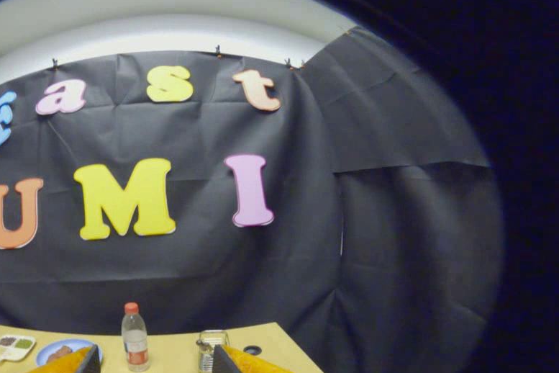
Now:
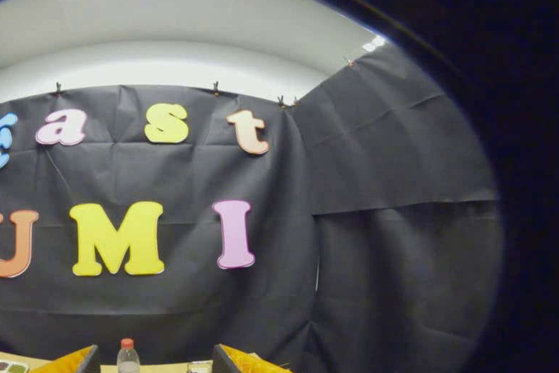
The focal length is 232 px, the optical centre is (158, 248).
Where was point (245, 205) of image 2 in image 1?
[260, 160]
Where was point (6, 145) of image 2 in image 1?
[7, 121]
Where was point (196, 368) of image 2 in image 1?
[208, 338]
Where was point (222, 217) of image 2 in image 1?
[236, 172]
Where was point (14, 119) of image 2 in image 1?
[13, 96]
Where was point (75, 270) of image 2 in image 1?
[83, 234]
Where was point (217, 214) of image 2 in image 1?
[230, 169]
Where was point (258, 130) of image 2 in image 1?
[267, 88]
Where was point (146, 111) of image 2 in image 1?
[147, 74]
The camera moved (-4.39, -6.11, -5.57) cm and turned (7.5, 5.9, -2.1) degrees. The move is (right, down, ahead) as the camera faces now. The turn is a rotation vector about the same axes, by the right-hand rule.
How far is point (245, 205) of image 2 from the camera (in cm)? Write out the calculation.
Match in image 1: (260, 160)
Lens distortion: too large to triangulate
Estimated depth ~ 91.5 cm
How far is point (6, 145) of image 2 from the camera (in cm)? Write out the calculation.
Match in image 1: (7, 121)
Lens distortion: too large to triangulate
Estimated depth ~ 79.1 cm
